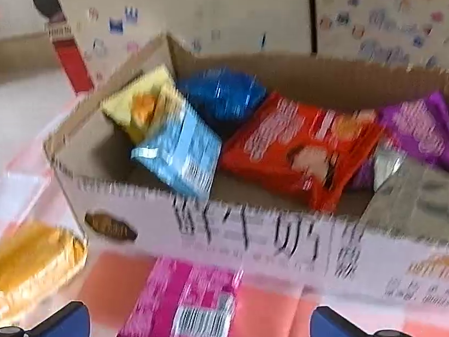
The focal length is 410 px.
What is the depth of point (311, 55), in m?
0.325
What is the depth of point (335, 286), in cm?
23.2
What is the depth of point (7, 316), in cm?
23.9
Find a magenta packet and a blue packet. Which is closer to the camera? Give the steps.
Magenta packet: at (185, 305), depth ≈ 24.3 cm
Blue packet: at (179, 149), depth ≈ 27.0 cm
Depths: 24.3 < 27.0
Closer: magenta packet
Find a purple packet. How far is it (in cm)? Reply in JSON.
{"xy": [422, 127], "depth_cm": 26.6}
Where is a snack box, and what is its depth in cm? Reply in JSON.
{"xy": [249, 228], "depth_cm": 21.8}
